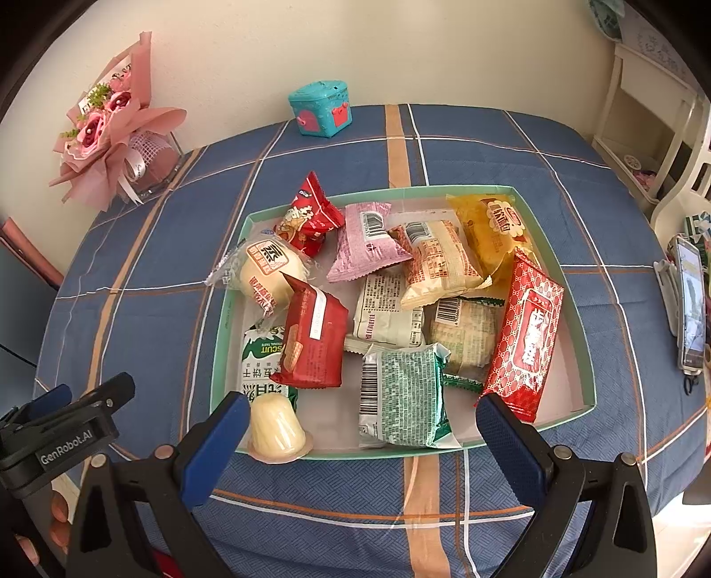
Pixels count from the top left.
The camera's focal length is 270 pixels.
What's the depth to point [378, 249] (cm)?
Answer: Somewhere near 19.9cm.
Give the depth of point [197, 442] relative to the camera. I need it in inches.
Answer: Roughly 2.6in from the viewpoint.
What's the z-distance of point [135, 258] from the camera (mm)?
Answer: Depth: 327mm.
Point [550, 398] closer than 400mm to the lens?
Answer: yes
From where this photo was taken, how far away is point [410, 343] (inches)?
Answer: Its depth is about 7.6in.
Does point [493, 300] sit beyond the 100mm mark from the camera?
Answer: yes
